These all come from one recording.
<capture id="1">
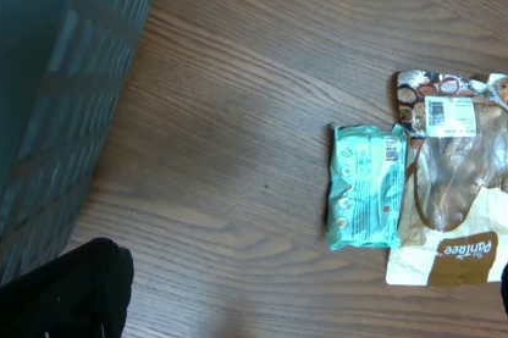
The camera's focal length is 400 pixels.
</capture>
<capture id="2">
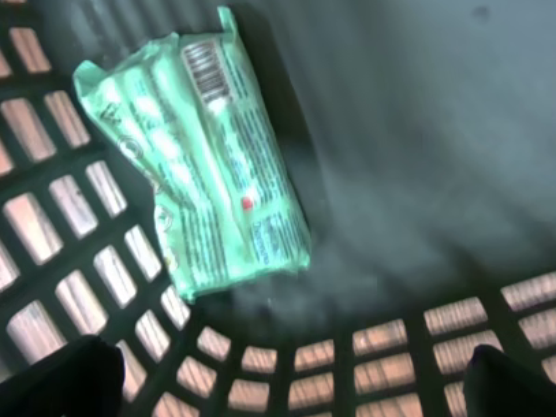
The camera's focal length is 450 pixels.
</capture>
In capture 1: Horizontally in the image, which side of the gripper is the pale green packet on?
right
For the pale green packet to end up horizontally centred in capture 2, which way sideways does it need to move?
right
